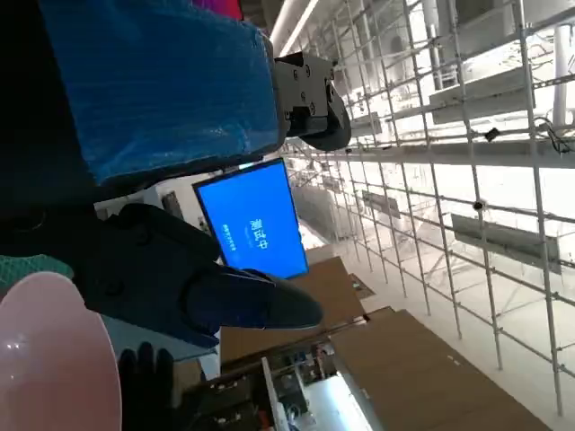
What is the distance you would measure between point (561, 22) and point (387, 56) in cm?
172.5

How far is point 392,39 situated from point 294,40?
2063 mm

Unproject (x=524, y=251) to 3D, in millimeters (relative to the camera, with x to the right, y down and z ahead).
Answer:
(1964, 282, 2883)

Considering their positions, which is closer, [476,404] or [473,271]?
[476,404]

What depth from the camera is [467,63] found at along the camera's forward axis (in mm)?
2854

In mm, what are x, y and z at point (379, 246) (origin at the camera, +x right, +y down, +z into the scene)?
(1321, 408, 4999)

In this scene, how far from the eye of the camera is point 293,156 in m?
6.336

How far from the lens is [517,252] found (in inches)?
116.00

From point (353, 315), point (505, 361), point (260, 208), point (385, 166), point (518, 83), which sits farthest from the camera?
point (385, 166)

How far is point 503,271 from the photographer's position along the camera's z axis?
3201mm

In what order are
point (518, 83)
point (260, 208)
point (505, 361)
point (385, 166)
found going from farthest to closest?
point (385, 166), point (505, 361), point (518, 83), point (260, 208)

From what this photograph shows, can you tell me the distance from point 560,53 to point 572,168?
27.98 inches

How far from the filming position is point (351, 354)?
128.10 inches

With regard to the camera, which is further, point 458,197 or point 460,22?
point 458,197

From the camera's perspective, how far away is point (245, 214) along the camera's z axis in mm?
1402

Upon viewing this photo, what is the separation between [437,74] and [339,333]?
263.4 centimetres

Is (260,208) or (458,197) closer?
(260,208)

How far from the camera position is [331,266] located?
4.239 metres

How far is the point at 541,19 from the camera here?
7.185 feet

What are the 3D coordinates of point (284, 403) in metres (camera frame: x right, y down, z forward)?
(-0.018, 1.646, 3.100)

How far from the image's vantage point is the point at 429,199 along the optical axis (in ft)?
12.902

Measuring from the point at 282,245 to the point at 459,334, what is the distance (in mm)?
2963

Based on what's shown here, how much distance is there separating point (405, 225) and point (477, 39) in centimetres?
233.6
